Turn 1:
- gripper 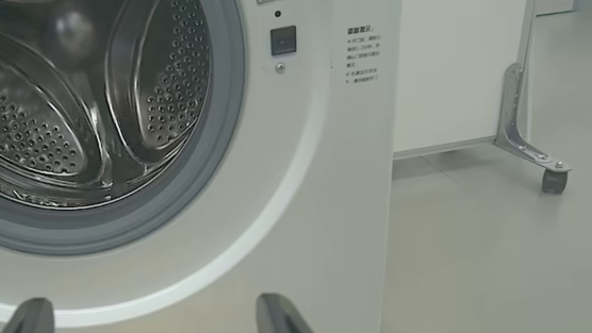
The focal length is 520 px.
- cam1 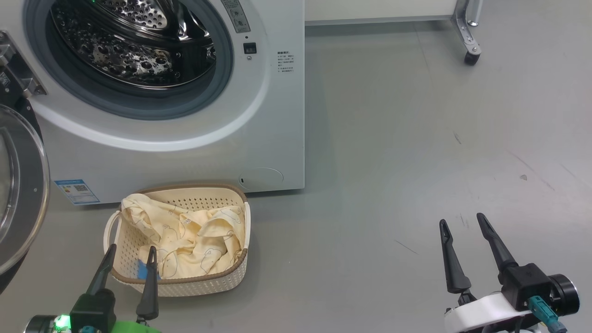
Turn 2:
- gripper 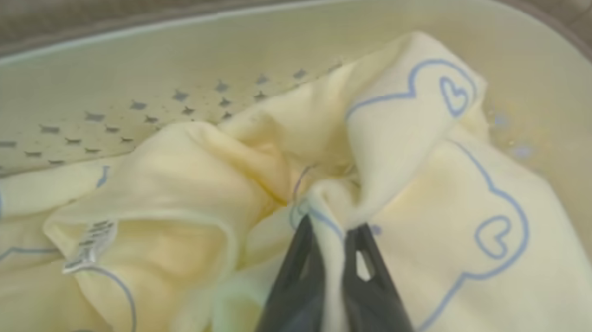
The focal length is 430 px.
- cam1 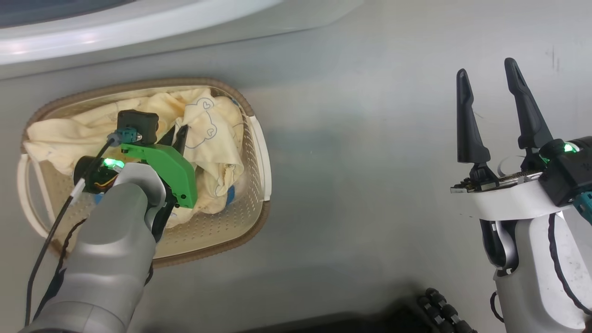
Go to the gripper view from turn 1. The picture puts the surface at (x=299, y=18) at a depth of 0.484 metres.
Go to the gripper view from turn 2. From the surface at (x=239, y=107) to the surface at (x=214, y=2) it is 0.051 metres.
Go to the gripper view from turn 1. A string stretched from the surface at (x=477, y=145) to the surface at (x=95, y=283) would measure 1.093 metres.
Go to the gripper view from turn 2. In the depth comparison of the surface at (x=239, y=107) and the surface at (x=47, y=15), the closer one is the surface at (x=47, y=15).
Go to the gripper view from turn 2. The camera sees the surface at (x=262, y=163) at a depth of 0.153 metres.
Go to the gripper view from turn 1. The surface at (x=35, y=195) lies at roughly 0.500 metres from the camera.
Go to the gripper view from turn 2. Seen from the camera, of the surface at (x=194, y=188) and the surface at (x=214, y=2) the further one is the surface at (x=194, y=188).
